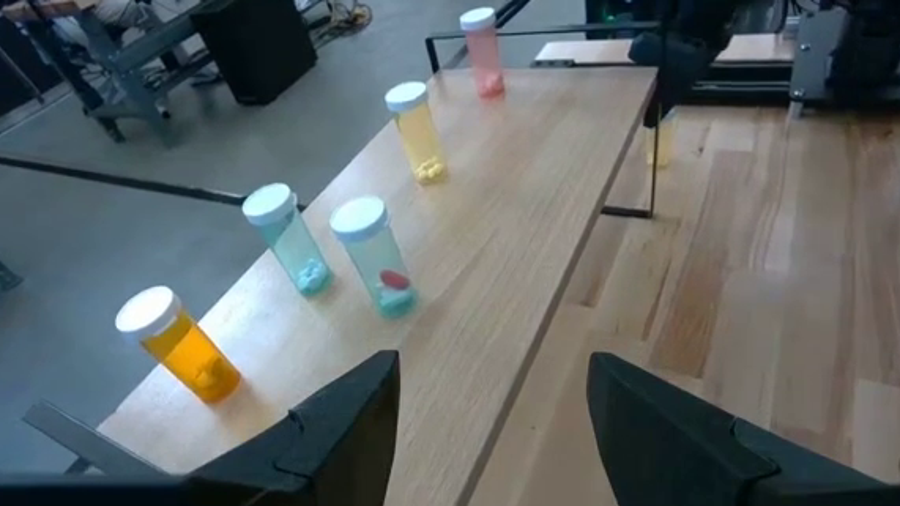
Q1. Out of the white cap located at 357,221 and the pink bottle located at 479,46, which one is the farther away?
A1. pink bottle

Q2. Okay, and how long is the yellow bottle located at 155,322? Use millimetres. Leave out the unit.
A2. 64

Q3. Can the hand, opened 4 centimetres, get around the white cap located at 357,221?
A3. yep

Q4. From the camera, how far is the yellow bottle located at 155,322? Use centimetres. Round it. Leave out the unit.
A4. 22

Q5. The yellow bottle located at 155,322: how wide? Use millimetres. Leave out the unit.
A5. 23

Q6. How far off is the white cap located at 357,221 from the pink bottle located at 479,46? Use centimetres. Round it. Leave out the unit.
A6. 23

